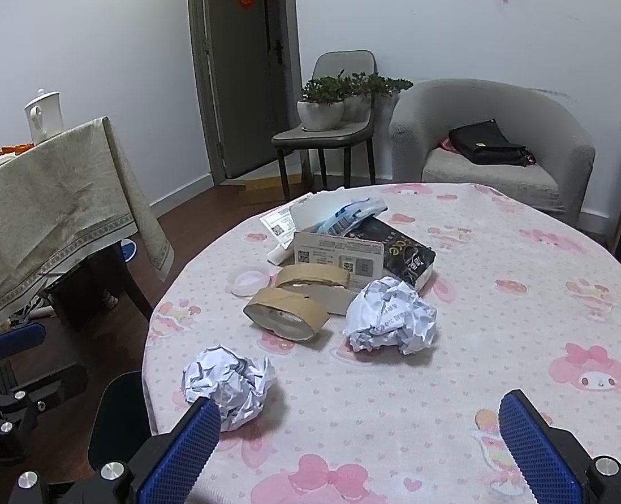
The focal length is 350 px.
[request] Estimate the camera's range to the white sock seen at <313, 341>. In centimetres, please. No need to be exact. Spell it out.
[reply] White sock not visible
